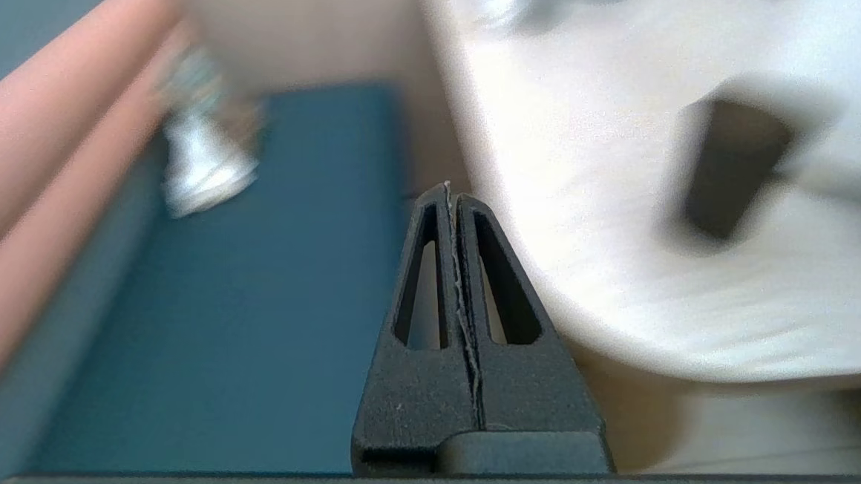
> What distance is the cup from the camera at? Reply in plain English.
35.1 centimeters.
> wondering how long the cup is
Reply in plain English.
My estimate is 11.1 centimeters.
